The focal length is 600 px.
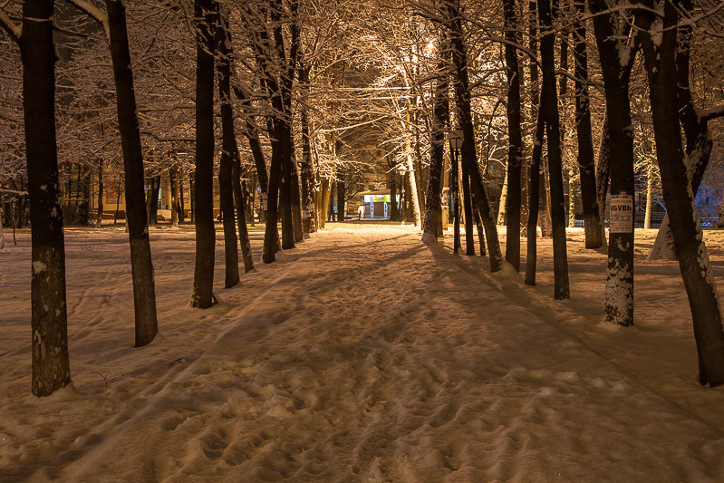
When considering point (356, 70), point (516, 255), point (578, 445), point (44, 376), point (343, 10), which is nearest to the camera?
point (578, 445)

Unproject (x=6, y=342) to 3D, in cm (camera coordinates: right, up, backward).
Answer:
(-482, -137, -847)

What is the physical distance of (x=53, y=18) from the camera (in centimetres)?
592

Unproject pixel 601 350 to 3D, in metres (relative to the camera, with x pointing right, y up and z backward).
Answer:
(2.80, -1.27, -6.92)

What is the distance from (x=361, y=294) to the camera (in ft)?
36.8

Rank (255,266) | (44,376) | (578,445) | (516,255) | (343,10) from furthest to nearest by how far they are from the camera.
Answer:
(343,10)
(255,266)
(516,255)
(44,376)
(578,445)

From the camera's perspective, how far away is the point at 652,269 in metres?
13.3

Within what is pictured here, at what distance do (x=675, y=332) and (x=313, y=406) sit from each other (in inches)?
199

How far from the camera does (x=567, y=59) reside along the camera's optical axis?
22.5m

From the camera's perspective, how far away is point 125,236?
31.1 meters

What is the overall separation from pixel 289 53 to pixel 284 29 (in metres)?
1.12

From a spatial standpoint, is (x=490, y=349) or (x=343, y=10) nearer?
(x=490, y=349)

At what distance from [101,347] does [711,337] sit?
23.6 feet

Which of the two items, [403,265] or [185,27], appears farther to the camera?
[403,265]

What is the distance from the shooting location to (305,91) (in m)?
21.7

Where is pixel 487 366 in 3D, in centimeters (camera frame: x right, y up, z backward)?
(131, -130, -625)

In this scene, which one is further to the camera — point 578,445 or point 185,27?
point 185,27

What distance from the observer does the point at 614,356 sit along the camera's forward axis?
665cm

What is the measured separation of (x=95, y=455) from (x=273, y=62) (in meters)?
10.5

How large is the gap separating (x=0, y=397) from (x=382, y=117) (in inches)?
883

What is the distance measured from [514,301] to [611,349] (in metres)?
2.81

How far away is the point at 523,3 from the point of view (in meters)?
17.3

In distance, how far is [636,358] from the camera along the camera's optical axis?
21.5ft
